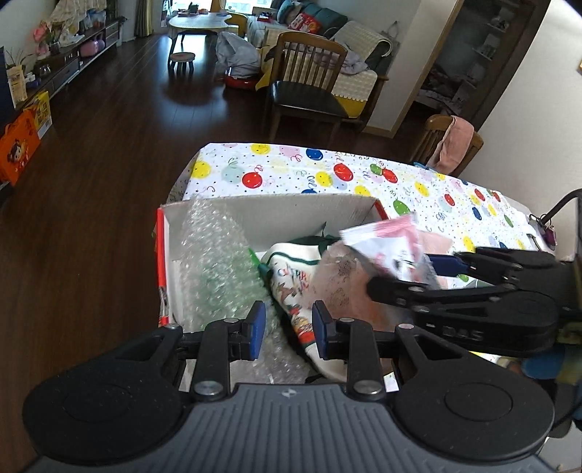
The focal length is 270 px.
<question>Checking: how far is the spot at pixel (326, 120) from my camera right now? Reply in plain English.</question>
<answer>The camera sees the spot at pixel (326, 120) at a depth of 4.7 feet.</answer>
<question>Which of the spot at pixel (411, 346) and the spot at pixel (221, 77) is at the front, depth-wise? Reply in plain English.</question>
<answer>Of the spot at pixel (411, 346) and the spot at pixel (221, 77), the lower depth value goes to the spot at pixel (411, 346).</answer>
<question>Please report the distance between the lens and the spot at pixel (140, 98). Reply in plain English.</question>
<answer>Measured from the camera, the spot at pixel (140, 98) is 5.9 feet away.</answer>
